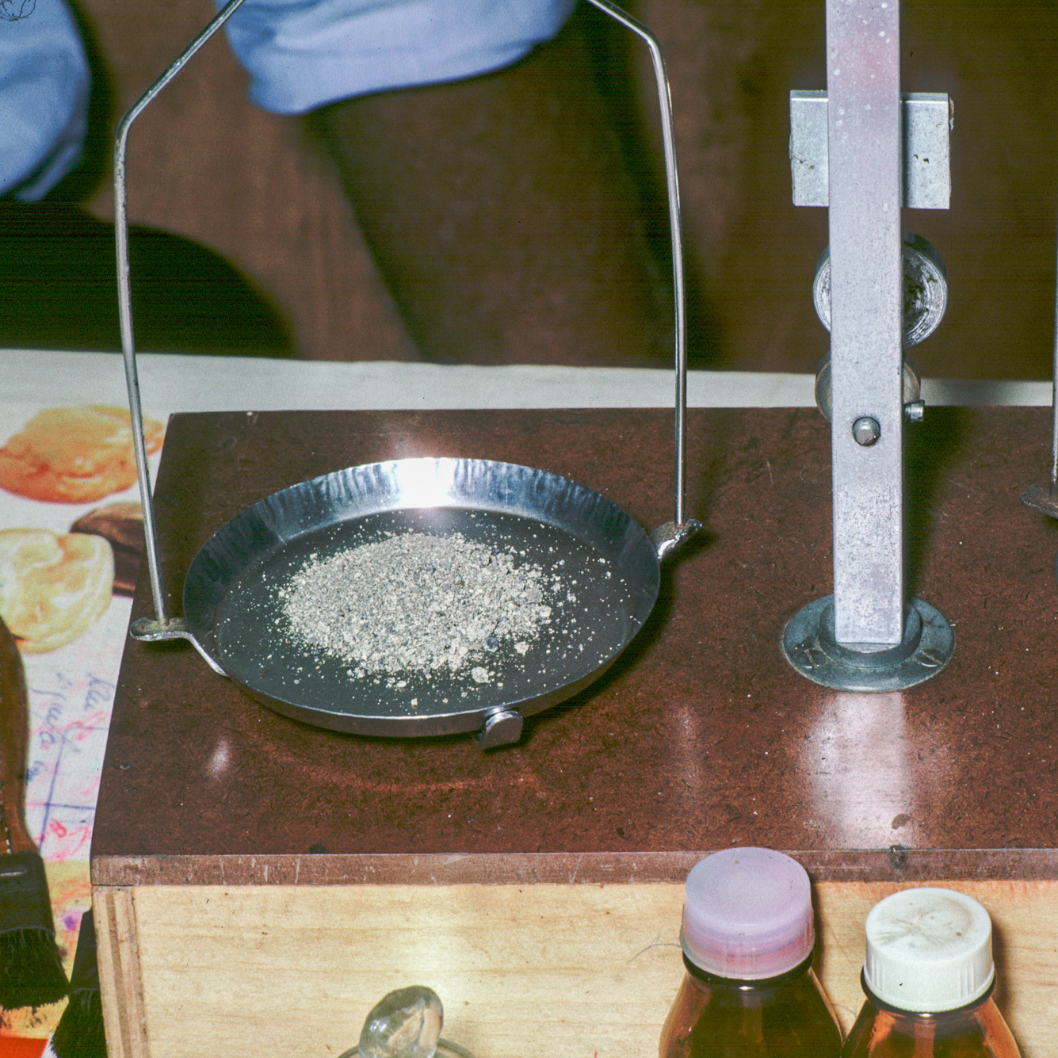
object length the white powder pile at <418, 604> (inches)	2.8
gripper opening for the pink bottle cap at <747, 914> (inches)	1.1
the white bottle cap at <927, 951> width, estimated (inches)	1.0
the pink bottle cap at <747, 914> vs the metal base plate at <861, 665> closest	pink bottle cap
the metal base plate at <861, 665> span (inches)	1.7
